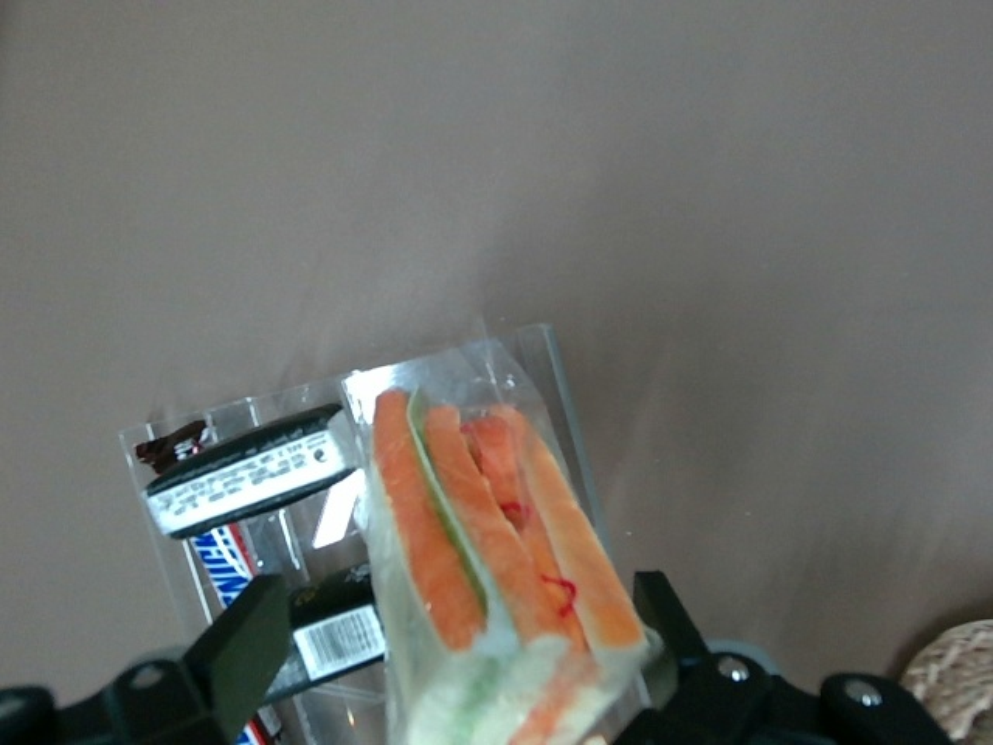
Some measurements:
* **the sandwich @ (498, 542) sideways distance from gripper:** Right by 1cm
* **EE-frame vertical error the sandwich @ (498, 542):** Up by 2cm
